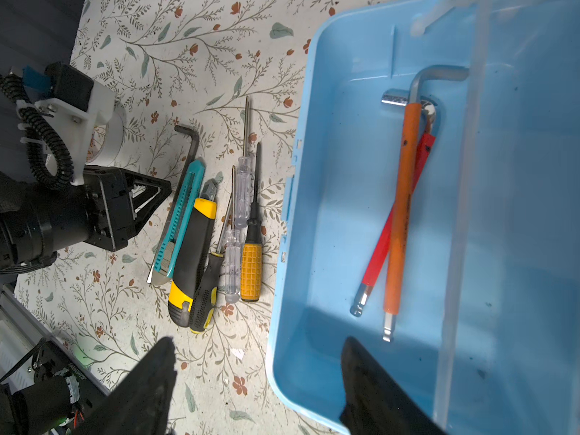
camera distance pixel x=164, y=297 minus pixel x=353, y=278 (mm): 72
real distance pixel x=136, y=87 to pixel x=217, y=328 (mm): 360
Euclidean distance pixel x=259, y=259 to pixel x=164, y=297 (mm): 154
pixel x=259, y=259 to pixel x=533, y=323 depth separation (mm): 88
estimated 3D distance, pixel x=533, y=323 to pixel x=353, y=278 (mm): 108
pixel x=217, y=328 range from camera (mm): 275
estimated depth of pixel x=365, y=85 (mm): 240
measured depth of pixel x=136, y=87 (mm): 354
